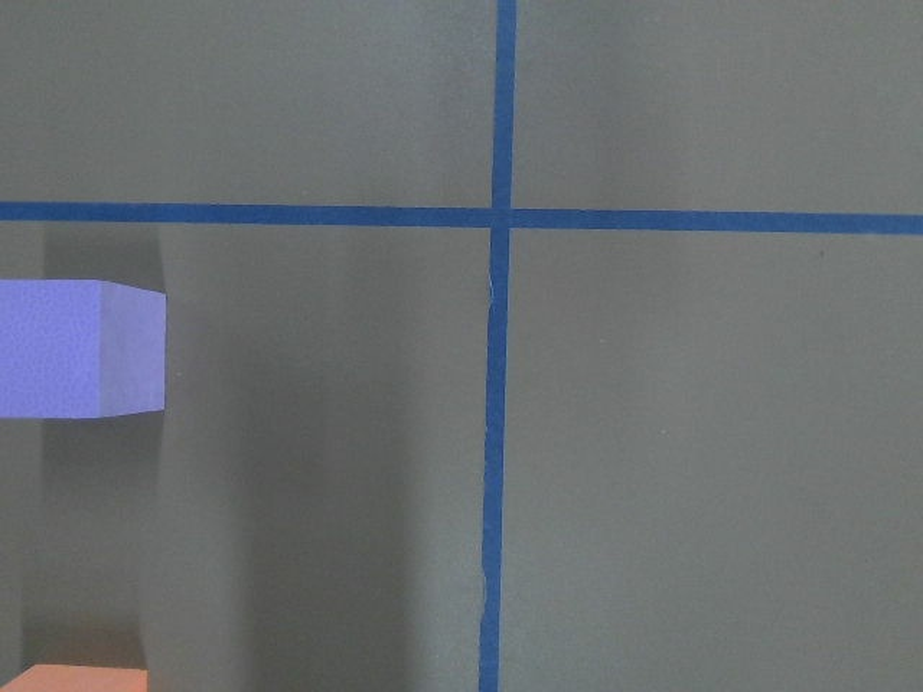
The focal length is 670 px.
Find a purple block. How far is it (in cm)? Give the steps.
Location: (81, 342)
Opposite edges: (82, 280), (82, 417)
Apparent size = 417 - 280 = 137 px
Actual size ≈ 6.0 cm
Depth = focal length · actual size / apparent size = 670 · 6.0 / 137 = 29.3 cm
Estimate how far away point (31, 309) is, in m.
0.290
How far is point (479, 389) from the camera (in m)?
0.346
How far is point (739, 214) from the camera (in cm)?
34.3
